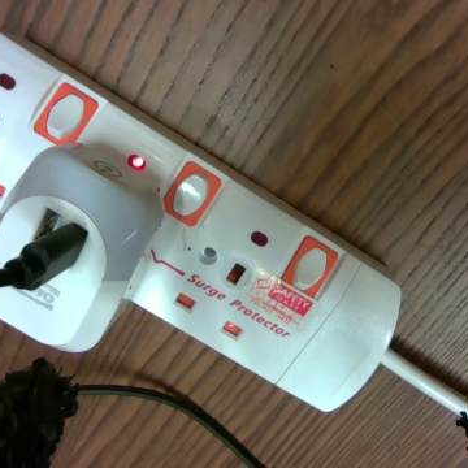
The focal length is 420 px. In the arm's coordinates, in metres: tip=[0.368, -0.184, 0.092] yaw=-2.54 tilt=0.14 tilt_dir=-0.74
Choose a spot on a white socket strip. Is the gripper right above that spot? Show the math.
White socket strip: pixel (248, 277)
Where the gripper would land: (280, 268)
Error right in the image ≈ -0.012 m
Error up in the image ≈ -0.004 m
Image right, in the arm's axes = (cos(yaw), sin(yaw)) = (cos(-2.54), sin(-2.54)) = (-0.824, -0.566)
Image up, in the arm's axes = (-sin(yaw), cos(yaw)) = (0.566, -0.824)
Move = error right × image right + error up × image up = -0.012 × (-0.824, -0.566) + (-0.004) × (0.566, -0.824) = (0.008, 0.010) m
New position = tip + move = (0.368, -0.184) + (0.008, 0.010) = (0.376, -0.174) m
Length of the move = √(0.008² + 0.010²) = 0.013 m
Lined up (within 0.02 m)? 0.013 < 0.02, so yes
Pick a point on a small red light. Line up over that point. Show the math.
Small red light: pixel (137, 161)
Where the gripper would land: (280, 268)
Error right in the image ≈ -0.054 m
Error up in the image ≈ 0.041 m
Image right, in the arm's axes = (cos(yaw), sin(yaw)) = (cos(-2.54), sin(-2.54)) = (-0.824, -0.566)
Image up, in the arm's axes = (-sin(yaw), cos(yaw)) = (0.566, -0.824)
Move = error right × image right + error up × image up = -0.054 × (-0.824, -0.566) + 0.041 × (0.566, -0.824) = (0.068, -0.003) m
New position = tip + move = (0.368, -0.184) + (0.068, -0.003) = (0.436, -0.187) m
Length of the move = √(0.068² + (-0.003)²) = 0.068 m
Lined up before moving (within 0.02 m)? 0.068 ≥ 0.02, so no
